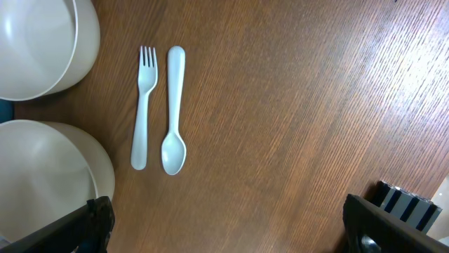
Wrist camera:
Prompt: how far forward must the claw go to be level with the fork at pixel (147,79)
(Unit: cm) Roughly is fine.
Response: 22 centimetres

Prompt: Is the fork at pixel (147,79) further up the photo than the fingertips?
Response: Yes

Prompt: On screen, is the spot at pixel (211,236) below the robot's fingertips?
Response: Yes

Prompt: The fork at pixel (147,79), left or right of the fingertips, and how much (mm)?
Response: Left by 97 millimetres

